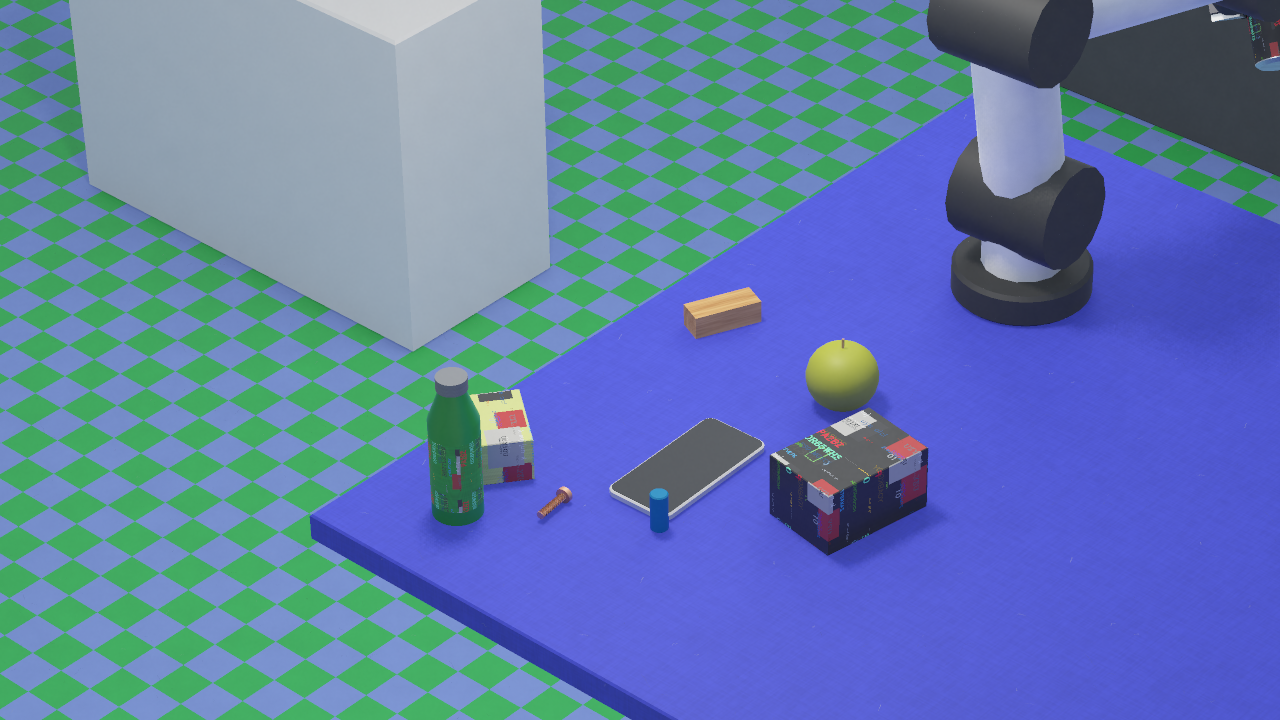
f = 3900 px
the bolt at 559,499 depth from viewpoint	3.60 m
the bottle at 455,451 ↔ the block at 722,313 distance	0.40 m
camera depth of the bottle at 455,451	3.54 m
the box at 504,437 depth from viewpoint	3.62 m
point 782,288 range from camera	3.90 m
distance from camera to the block at 722,313	3.83 m
